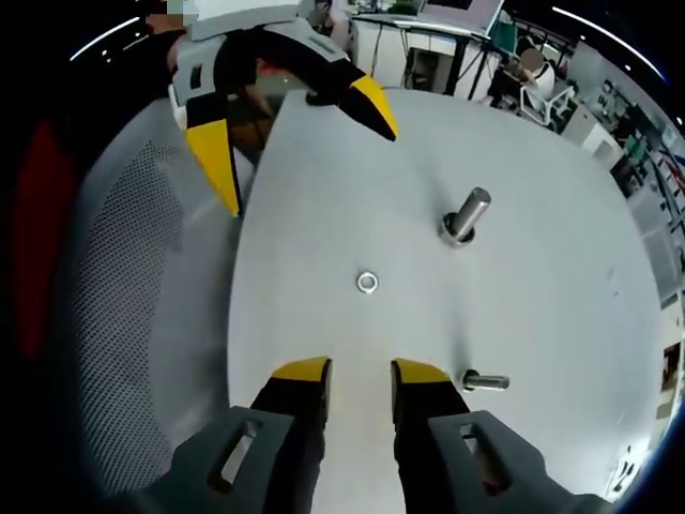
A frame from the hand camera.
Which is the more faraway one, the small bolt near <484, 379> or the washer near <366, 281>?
washer

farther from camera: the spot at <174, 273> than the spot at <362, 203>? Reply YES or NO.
NO

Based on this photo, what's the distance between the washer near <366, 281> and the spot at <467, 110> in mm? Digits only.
425

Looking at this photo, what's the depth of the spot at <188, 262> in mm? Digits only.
177

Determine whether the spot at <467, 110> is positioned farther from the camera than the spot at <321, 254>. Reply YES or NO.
YES

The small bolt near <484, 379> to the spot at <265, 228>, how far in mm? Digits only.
234

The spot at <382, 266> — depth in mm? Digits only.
202

